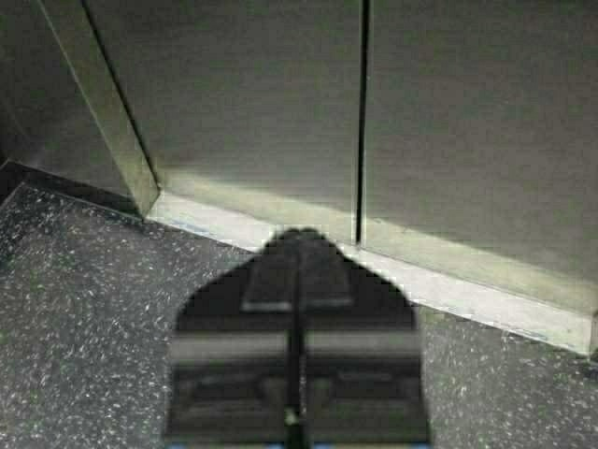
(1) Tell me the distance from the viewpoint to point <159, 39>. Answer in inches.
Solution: 35.7 inches.
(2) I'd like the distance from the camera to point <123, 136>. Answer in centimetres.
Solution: Somewhere near 119.4 centimetres.
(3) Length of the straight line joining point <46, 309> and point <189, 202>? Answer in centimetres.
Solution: Approximately 36.7 centimetres.
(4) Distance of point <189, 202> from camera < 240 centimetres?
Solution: Yes
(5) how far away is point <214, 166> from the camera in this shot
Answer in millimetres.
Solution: Depth: 1177 millimetres.
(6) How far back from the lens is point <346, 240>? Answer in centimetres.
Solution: 118.6 centimetres, roughly.
